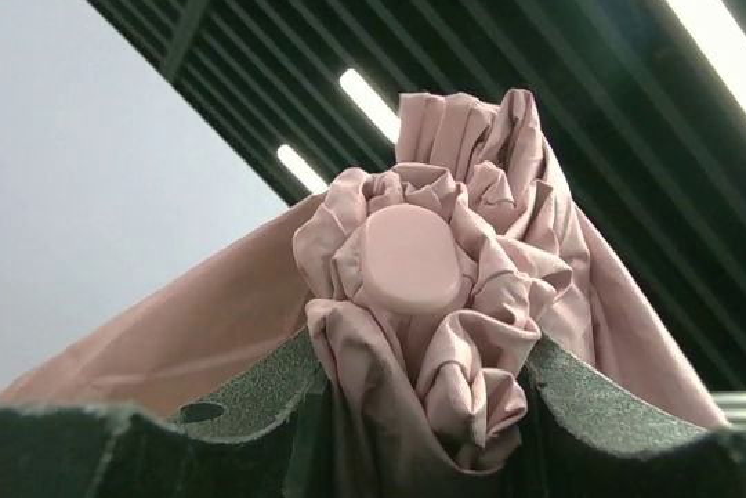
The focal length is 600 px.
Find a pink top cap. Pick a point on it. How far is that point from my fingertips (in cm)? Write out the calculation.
Where the fingertips would meet: pixel (425, 292), depth ≈ 14.9 cm
Pink top cap: pixel (408, 260), depth ≈ 10.3 cm
Forward = object depth − fingertip depth = 10.3 − 14.9 = -4.6 cm
Right of the fingertips ≈ -0.2 cm
Down from the fingertips ≈ -1.1 cm
Straight-line distance = √(forward² + right² + down²) = √((-4.6)² + (-0.2)² + (-1.1)²) = 4.7 cm
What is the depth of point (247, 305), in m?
0.143
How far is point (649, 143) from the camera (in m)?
1.866
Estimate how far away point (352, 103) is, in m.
2.448
